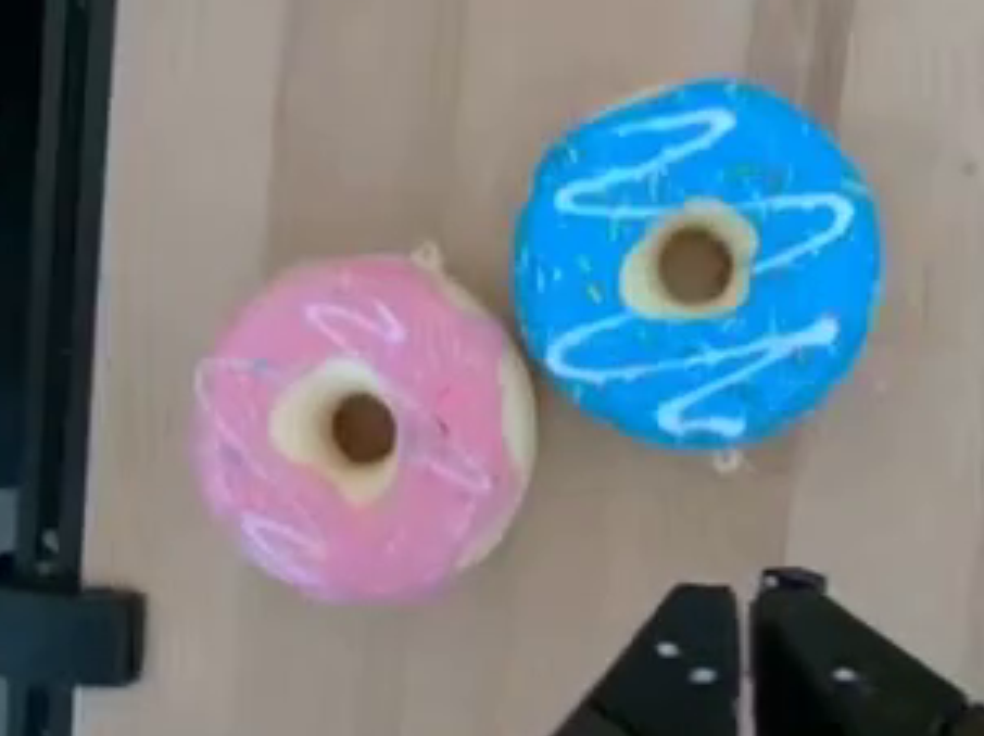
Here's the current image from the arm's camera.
gripper opening for the blue-iced donut at <702, 353> ... 0.079m
the pink-iced donut at <366, 418> measured width ... 0.078m
